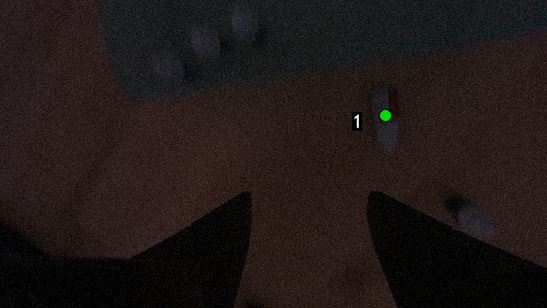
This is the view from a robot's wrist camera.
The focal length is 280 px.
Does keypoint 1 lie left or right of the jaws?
right
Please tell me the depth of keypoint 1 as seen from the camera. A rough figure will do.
0.20 m
